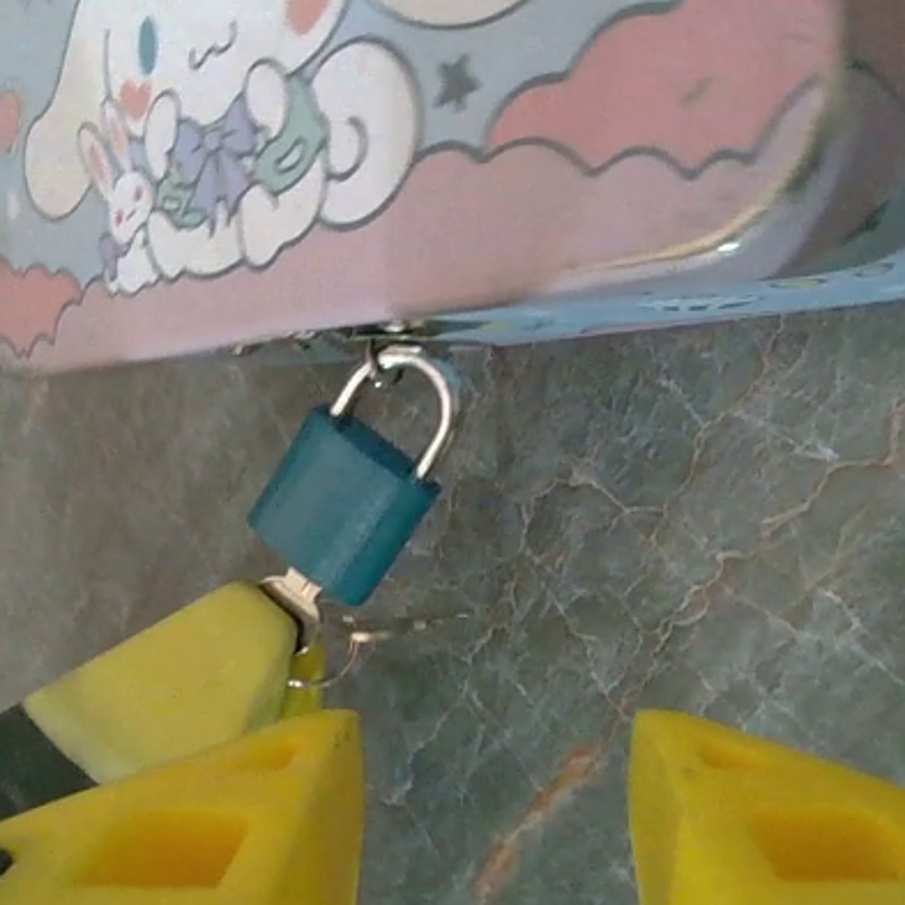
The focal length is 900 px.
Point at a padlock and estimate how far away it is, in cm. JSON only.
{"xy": [344, 507], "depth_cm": 14.4}
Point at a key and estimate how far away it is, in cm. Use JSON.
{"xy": [300, 588], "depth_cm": 15.3}
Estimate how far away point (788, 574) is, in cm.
14.6
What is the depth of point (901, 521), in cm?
13.4
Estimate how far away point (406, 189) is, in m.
0.097
